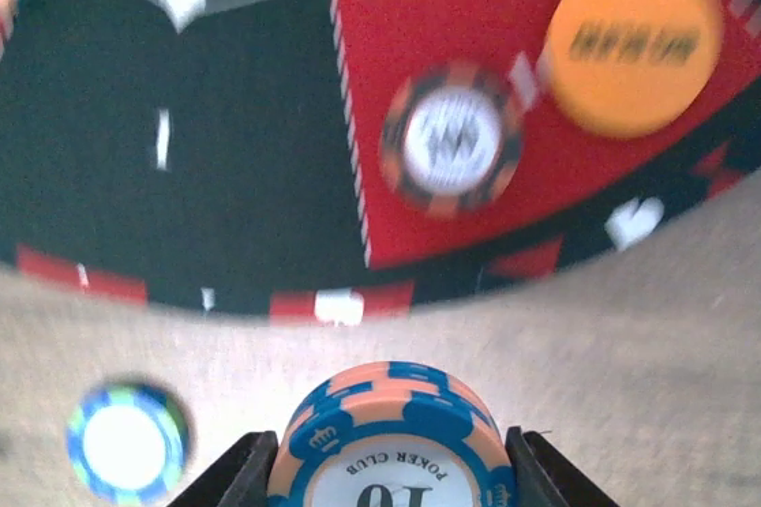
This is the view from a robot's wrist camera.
1. Compute the depth of the orange button disc at x=637, y=23 in camera coordinates.
[A] 29 cm
[B] 15 cm
[C] 8 cm
B
2. Determine whether the blue-edged chip at x=128, y=429 is narrower than 8.9 cm.
[A] Yes
[B] No
A
3. From the camera, how far is the blue-edged chip at x=128, y=429?
[A] 18 cm
[B] 172 cm
[C] 38 cm
[D] 81 cm
A
